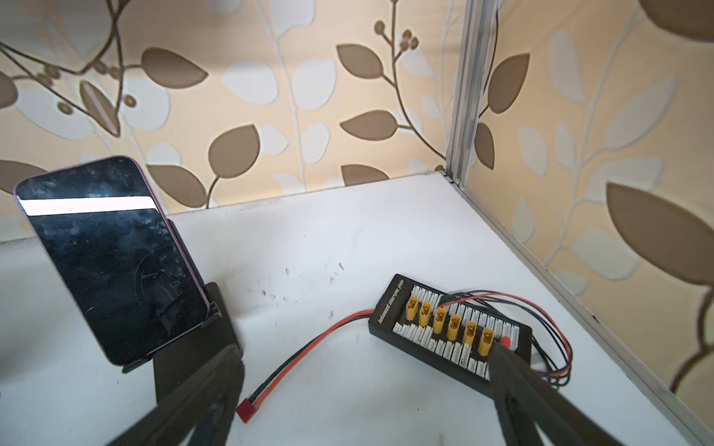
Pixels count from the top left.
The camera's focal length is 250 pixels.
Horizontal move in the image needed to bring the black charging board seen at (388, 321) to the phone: left.
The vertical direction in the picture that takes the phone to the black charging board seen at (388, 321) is down.
